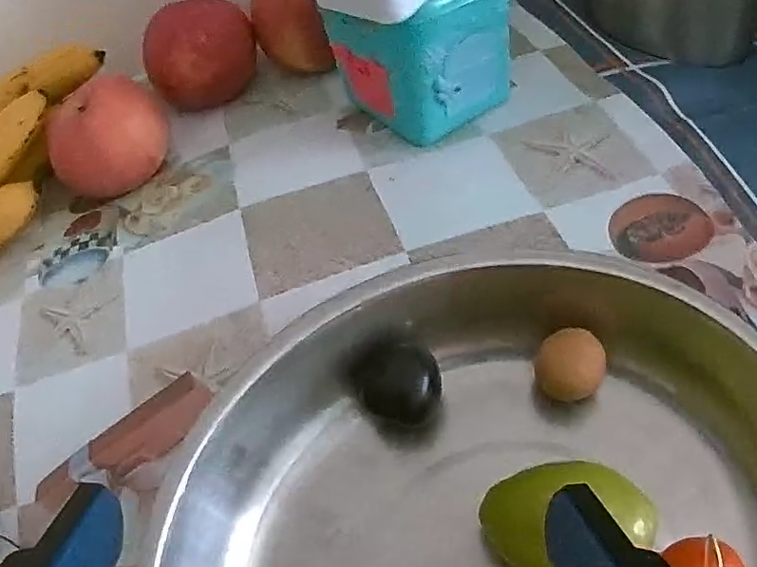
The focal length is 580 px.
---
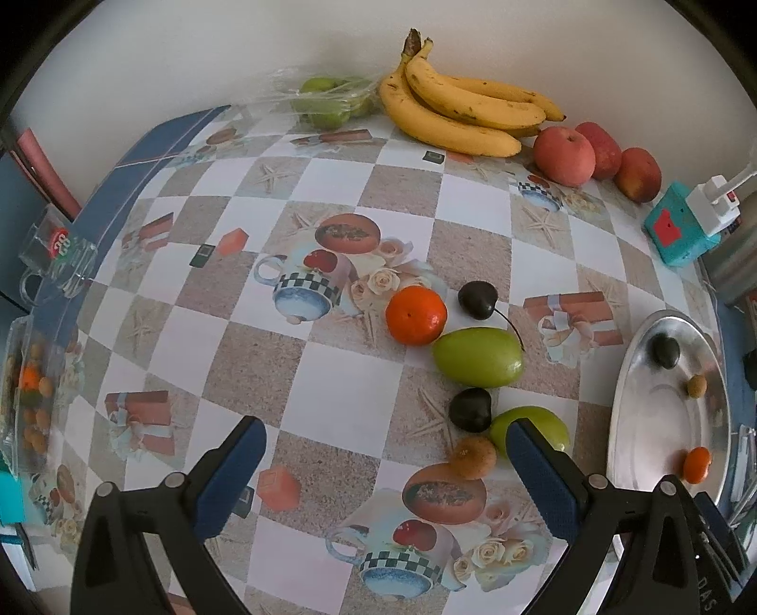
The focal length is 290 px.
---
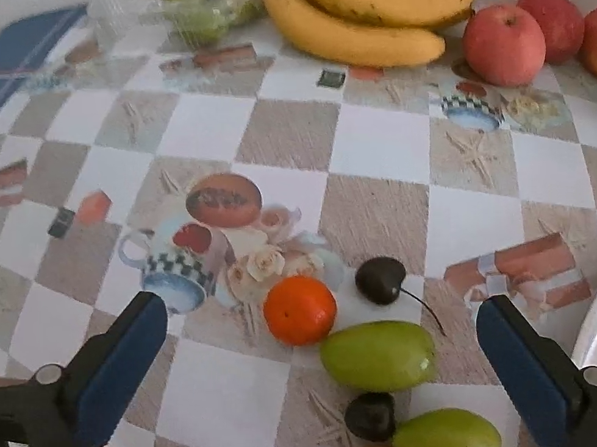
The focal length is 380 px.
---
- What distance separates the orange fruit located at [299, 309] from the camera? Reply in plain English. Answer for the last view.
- The camera is separated from the orange fruit located at [299, 309] by 174 millimeters.
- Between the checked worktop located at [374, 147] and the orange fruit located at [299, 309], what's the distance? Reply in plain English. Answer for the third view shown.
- The actual distance between the checked worktop located at [374, 147] and the orange fruit located at [299, 309] is close to 128 millimeters.
